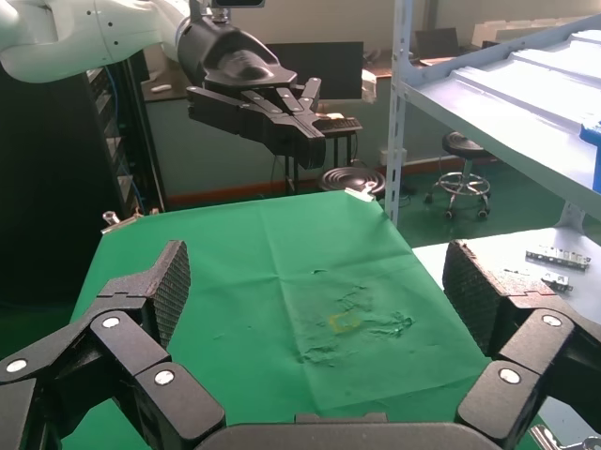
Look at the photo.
What's the distance to the spot at pixel column 262, row 177 from the camera position?
=> The spot at pixel column 262, row 177 is at a depth of 9.7 ft.
What's the distance to the spot at pixel column 546, row 166 from the camera position?
=> The spot at pixel column 546, row 166 is at a depth of 1.3 ft.
What's the distance to the spot at pixel column 7, row 381 from the camera position?
=> The spot at pixel column 7, row 381 is at a depth of 0.3 ft.
What's the distance to the spot at pixel column 94, row 121 from the camera position?
=> The spot at pixel column 94, row 121 is at a depth of 5.4 ft.
What's the distance to the spot at pixel column 451, row 413 from the camera position?
=> The spot at pixel column 451, row 413 is at a depth of 1.6 ft.
What's the distance to the spot at pixel column 8, row 257 from the camera position?
=> The spot at pixel column 8, row 257 is at a depth of 6.0 ft.
What distance is the spot at pixel column 242, row 178 from the camera at?
=> From where the picture was taken, the spot at pixel column 242, row 178 is about 9.6 ft away.
